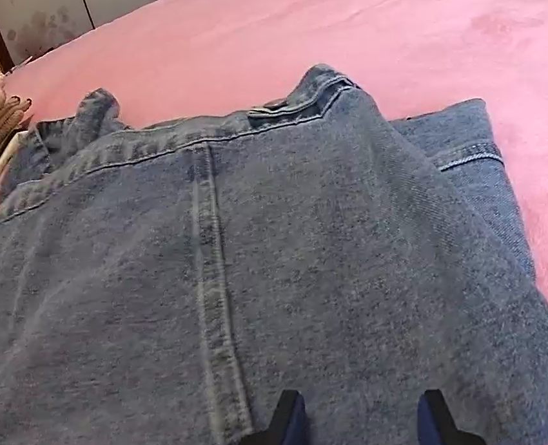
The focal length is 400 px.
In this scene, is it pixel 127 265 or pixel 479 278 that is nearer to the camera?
pixel 479 278

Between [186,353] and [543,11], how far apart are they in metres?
0.578

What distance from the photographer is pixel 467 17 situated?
39.9 centimetres

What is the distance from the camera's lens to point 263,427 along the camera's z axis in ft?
0.401

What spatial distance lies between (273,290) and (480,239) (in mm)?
89

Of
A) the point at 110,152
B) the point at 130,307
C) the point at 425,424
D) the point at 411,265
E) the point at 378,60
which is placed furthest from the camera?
the point at 378,60

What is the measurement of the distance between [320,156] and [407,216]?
7.4 centimetres

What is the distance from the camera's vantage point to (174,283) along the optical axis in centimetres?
18.9

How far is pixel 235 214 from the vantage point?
0.692 feet

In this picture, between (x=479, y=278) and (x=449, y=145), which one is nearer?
(x=479, y=278)

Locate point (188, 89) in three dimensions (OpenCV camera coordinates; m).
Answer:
(-0.092, -0.139, 0.390)

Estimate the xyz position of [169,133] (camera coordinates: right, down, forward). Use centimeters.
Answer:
(-7.8, -6.7, 28.0)

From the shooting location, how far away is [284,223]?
196 millimetres

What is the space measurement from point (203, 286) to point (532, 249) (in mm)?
155

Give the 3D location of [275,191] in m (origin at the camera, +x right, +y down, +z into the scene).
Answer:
(0.001, -0.017, 0.215)

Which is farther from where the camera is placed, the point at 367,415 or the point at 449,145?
the point at 449,145

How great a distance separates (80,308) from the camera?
7.25 inches

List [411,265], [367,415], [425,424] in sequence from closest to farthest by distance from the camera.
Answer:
[425,424] → [367,415] → [411,265]

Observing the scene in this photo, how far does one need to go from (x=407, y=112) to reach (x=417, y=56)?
0.354 feet

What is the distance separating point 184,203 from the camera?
0.228 metres

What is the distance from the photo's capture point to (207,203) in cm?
22.4

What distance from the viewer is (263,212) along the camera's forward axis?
0.676 ft

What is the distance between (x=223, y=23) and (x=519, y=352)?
25.34 inches
